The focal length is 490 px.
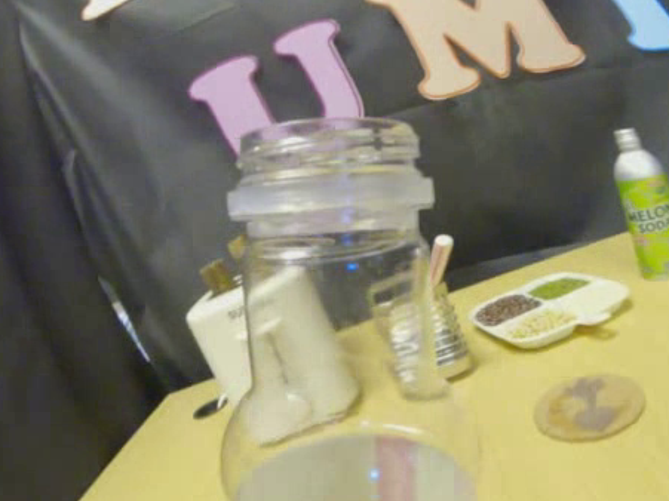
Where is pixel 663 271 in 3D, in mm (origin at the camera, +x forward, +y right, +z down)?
(458, 364, 6)

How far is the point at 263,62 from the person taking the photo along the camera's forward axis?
0.847 m

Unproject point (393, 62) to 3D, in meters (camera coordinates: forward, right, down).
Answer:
(0.821, 0.096, -0.397)

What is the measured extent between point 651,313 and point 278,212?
44.3 centimetres

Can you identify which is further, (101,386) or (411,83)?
(411,83)

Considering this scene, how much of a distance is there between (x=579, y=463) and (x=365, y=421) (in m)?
0.232

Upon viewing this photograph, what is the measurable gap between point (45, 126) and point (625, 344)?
102.5 centimetres

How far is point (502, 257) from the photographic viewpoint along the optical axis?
839mm

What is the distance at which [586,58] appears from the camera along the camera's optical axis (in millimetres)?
775

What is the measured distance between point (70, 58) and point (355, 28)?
0.585 metres

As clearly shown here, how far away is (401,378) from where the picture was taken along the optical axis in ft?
0.299

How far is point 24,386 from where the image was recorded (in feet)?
1.690

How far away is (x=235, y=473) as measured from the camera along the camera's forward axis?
3.59 inches

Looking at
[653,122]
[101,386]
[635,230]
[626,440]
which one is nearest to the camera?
[626,440]

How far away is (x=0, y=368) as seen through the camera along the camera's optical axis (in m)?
0.496

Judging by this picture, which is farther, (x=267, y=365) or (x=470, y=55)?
(x=470, y=55)

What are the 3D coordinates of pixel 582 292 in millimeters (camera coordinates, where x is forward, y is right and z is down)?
(486, 271, 42)

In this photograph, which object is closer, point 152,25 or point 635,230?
point 635,230

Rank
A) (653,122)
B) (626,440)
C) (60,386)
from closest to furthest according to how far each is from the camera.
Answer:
1. (626,440)
2. (60,386)
3. (653,122)

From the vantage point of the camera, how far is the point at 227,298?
439 mm

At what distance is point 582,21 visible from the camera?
2.516 feet

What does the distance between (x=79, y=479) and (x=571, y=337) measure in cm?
61.3

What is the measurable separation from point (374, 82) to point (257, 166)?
2.657 feet
